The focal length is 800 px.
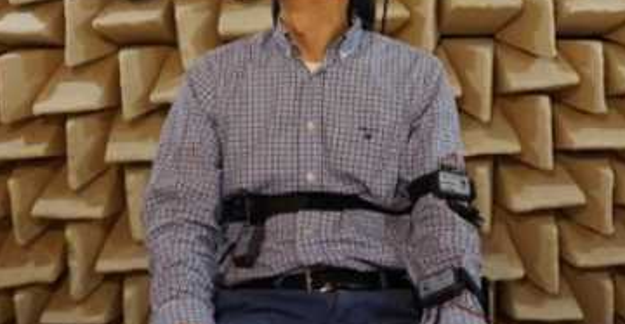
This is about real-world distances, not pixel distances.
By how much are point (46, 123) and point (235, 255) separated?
34.0 inches

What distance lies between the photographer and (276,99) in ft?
4.84

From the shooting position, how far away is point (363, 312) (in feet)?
4.55

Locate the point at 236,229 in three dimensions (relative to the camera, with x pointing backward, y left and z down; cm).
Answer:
(-150, 14, 13)

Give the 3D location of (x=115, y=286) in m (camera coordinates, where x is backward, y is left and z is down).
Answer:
(-2.14, 0.53, 0.34)

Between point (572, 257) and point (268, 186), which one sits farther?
point (572, 257)

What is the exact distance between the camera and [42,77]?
205cm

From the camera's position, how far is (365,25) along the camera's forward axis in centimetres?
162

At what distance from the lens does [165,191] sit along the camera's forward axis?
1.43 metres

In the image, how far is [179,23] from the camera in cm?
192

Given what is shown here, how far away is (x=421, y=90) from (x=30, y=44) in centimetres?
110

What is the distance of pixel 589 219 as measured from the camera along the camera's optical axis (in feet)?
6.67

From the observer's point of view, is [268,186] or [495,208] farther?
[495,208]

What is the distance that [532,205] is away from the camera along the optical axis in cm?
196

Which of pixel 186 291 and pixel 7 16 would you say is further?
pixel 7 16

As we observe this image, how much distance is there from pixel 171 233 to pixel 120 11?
777mm

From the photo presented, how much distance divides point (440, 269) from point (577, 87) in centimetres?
83

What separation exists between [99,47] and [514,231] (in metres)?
1.16

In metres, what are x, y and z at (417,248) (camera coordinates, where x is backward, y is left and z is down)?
(-1.44, -0.19, 0.16)

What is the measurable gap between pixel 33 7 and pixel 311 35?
0.89m

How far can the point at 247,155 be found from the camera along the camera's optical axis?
147 cm
